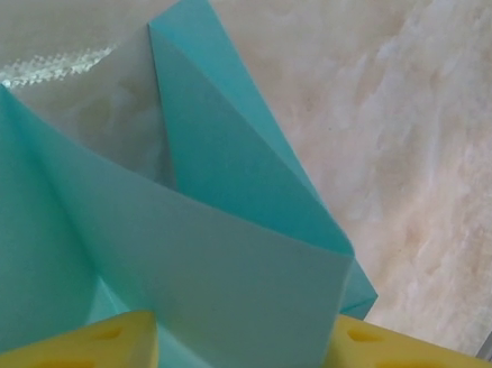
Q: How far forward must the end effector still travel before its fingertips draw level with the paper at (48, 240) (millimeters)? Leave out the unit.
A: 12
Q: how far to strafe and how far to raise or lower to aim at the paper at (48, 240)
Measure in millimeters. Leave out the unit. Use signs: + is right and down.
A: -42, -15
